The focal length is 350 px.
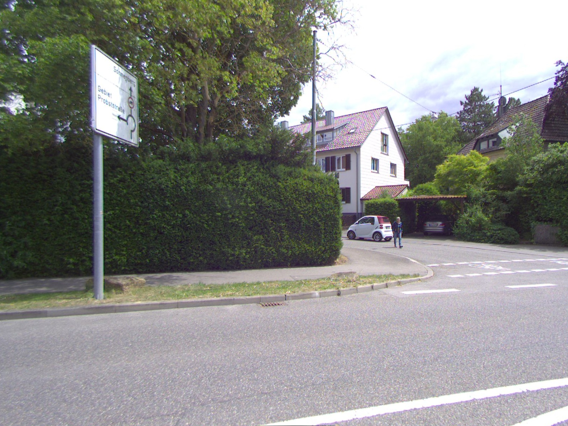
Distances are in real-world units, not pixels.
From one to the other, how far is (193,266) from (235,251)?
4.28ft

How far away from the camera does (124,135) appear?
763 centimetres

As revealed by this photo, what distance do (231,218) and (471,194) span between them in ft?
58.4

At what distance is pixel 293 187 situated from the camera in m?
11.4

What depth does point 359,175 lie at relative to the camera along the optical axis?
30.5 meters

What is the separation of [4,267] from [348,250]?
11.1m

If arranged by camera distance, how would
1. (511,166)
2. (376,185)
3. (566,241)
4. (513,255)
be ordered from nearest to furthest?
(513,255)
(566,241)
(511,166)
(376,185)

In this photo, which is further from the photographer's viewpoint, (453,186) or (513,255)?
(453,186)

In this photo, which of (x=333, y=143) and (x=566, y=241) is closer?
(x=566, y=241)

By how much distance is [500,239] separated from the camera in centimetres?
1957

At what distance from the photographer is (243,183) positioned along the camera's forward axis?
10928 mm

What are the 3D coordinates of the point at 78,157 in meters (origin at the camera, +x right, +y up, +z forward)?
(-5.81, 1.50, 10.18)

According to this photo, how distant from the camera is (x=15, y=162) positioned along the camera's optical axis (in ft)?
30.9

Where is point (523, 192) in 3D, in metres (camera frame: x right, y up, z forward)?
(13.76, 1.15, 19.55)

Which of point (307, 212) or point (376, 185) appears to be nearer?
point (307, 212)

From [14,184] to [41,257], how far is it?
1.92 metres

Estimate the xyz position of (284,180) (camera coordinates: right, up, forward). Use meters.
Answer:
(0.03, 1.01, 11.34)

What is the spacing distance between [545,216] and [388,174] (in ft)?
50.3

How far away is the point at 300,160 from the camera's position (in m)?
12.4

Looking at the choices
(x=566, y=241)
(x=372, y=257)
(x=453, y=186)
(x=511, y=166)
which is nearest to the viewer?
(x=372, y=257)

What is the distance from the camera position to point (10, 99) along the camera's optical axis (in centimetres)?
793

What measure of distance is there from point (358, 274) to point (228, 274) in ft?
11.7

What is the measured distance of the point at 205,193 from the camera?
1055cm
